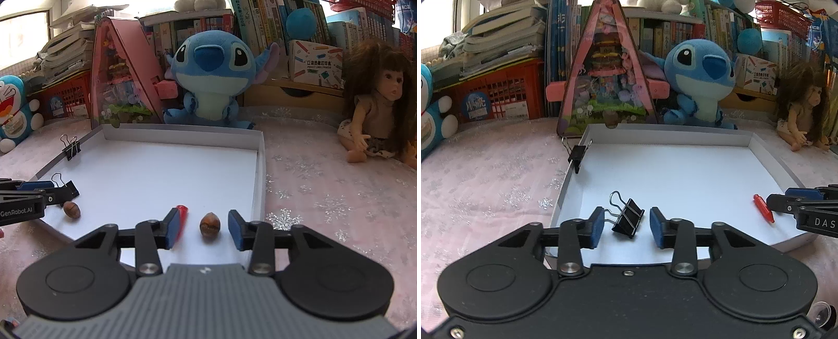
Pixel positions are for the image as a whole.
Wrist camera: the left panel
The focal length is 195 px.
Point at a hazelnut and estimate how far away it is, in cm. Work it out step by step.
Position in the image: (210, 225)
Endpoints: (199, 224), (219, 229)
Size in pixels = √((219 - 199)² + (229 - 224)²) = 21 px
Actual size ≈ 1.9 cm
Distance = focal length · actual size / size in pixels = 195 · 1.9 / 21 = 17.6 cm
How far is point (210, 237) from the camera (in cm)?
17.3
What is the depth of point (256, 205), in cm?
17.9
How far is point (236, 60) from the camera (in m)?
0.27
